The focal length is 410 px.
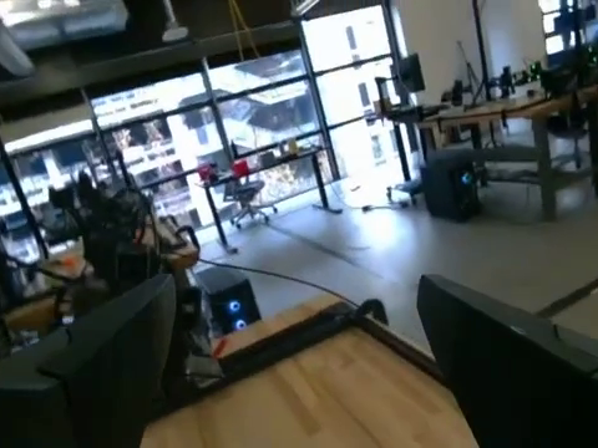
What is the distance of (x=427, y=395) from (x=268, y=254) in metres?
3.271

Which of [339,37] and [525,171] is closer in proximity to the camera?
[525,171]

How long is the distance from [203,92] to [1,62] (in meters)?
1.846

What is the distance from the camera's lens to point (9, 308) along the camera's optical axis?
1.561 m

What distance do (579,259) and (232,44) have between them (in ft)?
12.057

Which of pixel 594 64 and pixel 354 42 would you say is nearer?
pixel 594 64

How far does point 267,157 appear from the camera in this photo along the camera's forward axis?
4529 millimetres

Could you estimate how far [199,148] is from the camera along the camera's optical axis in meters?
4.328

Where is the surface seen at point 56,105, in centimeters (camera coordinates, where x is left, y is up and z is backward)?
(239.8, 117.7, -382.0)

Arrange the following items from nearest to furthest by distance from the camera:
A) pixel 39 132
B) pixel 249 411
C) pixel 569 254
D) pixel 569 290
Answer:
pixel 249 411 → pixel 569 290 → pixel 569 254 → pixel 39 132

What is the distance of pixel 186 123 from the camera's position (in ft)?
13.949

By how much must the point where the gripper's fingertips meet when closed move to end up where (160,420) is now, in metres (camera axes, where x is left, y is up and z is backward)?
(0.244, -0.322, -0.575)

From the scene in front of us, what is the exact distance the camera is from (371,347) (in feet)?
2.448

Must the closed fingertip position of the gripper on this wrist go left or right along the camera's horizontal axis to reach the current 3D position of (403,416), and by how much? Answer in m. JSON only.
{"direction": "right", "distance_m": 0.142}

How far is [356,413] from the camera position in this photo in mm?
603

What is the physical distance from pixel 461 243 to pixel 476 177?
0.786 meters

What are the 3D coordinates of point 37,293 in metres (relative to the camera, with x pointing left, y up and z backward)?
(1.096, -0.291, -1.620)

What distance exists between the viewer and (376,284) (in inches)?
108.38

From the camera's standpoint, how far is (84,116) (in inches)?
153.80

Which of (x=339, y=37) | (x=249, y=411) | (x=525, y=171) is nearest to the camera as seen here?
(x=249, y=411)

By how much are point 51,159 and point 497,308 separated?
4565 mm

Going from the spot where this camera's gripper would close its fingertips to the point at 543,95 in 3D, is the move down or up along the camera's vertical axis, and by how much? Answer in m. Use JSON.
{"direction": "up", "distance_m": 0.981}

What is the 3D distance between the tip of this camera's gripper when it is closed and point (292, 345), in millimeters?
716

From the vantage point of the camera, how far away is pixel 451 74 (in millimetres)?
3997

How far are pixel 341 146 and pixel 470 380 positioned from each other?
15.891ft

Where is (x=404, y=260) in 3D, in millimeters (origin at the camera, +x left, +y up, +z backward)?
(-757, -266, -3016)

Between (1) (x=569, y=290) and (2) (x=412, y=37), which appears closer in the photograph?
(1) (x=569, y=290)
